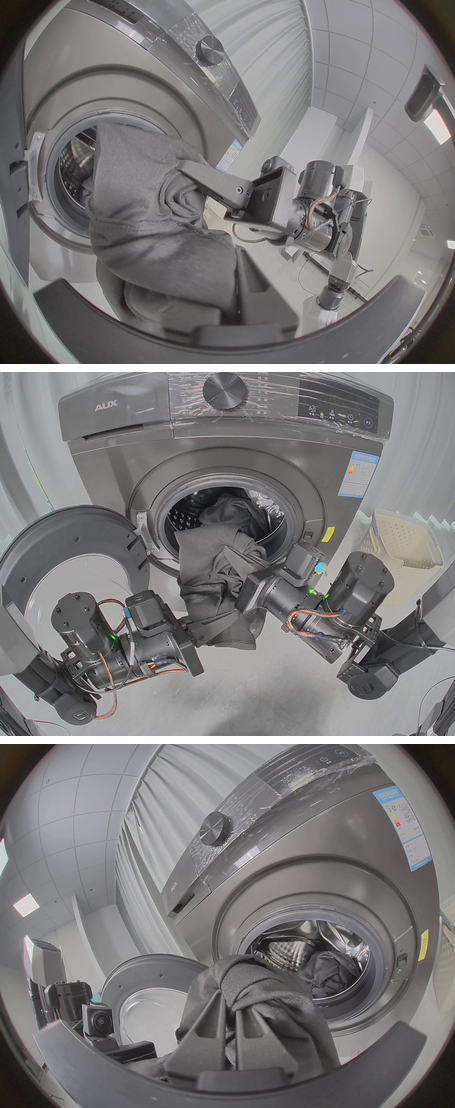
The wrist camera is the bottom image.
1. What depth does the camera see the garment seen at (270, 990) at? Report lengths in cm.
~6.9 cm
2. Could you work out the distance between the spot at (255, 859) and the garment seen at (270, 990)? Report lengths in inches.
~6.8 in
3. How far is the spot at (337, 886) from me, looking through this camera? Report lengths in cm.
~12.8 cm
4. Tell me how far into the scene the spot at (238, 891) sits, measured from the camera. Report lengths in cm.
~21.6 cm
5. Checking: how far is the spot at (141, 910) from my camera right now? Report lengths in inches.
~63.6 in
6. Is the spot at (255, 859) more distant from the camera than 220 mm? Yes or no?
no
